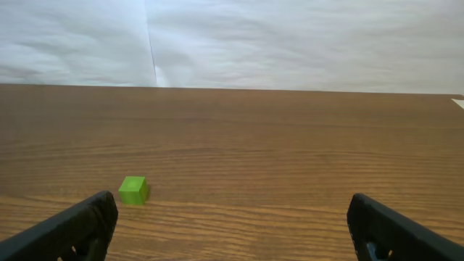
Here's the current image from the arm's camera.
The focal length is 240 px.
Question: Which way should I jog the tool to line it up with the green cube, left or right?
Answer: left

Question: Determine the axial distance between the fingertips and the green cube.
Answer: 153mm

